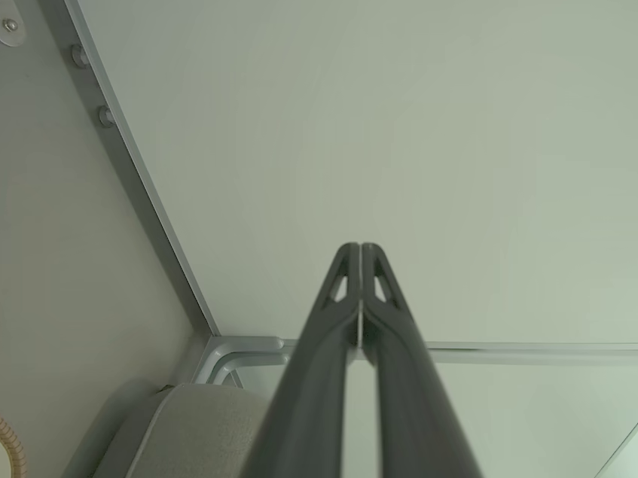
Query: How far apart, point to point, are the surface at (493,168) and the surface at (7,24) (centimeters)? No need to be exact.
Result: 67 cm
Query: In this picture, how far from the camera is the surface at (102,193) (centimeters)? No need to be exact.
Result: 68 cm
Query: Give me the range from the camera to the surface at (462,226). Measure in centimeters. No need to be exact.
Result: 64 cm
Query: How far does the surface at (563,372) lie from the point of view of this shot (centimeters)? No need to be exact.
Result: 82 cm
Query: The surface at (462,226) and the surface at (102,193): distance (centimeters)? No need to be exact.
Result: 65 cm
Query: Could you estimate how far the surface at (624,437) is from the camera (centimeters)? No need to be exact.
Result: 95 cm
